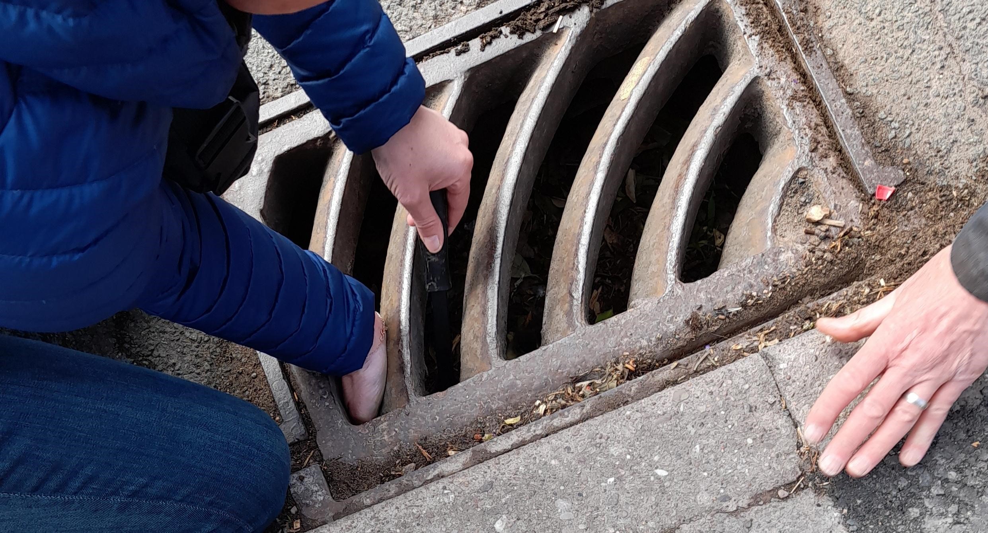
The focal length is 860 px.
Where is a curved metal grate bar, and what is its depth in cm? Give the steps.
Location: (688, 183)
Opposite edges: (632, 306), (743, 59)
Span in the image = √((743 - 632)² + (306 - 59)²) = 271 px
Physical span ≈ 24.4 cm
Distance from the camera = focal length · physical span / span in the image = 860 · 24.4 / 271 = 77.4 cm
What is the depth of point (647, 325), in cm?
73.7
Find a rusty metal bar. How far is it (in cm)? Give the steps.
Location: (514, 197)
Opposite edges: (460, 378), (585, 11)
Span in the image = √((585 - 460)² + (378 - 11)²) = 388 px
Physical span ≈ 36.8 cm
Distance from the camera = focal length · physical span / span in the image = 860 · 36.8 / 388 = 81.6 cm
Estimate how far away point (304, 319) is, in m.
0.703
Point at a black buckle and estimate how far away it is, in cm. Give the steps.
Location: (227, 145)
Opposite edges: (217, 187), (238, 100)
Span in the image = √((238 - 217)² + (187 - 100)²) = 89 px
Physical span ≈ 6.5 cm
Distance from the camera = focal length · physical span / span in the image = 860 · 6.5 / 89 = 62.8 cm
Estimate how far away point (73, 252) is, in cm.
51.2
